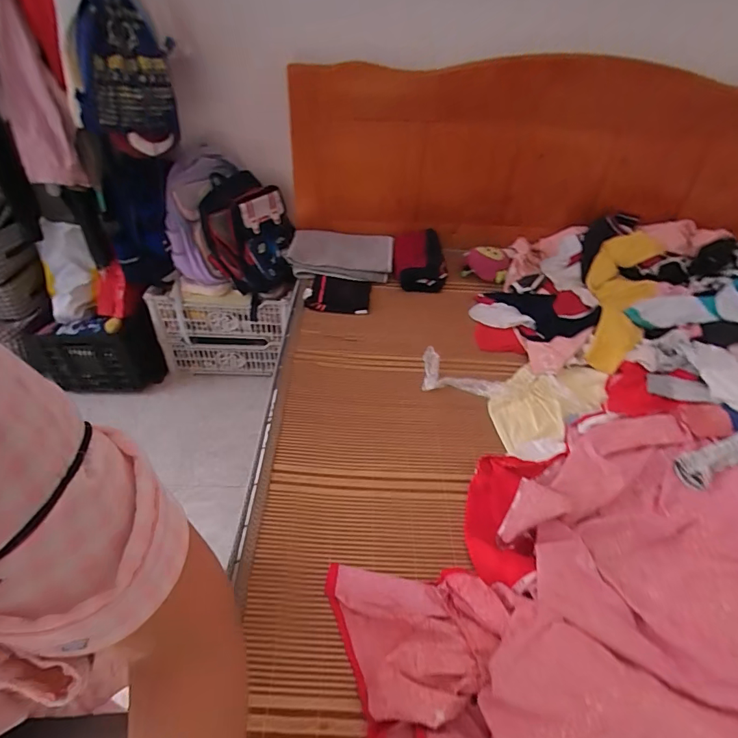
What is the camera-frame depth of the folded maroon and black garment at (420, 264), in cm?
146.9
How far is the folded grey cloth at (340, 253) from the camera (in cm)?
149.4
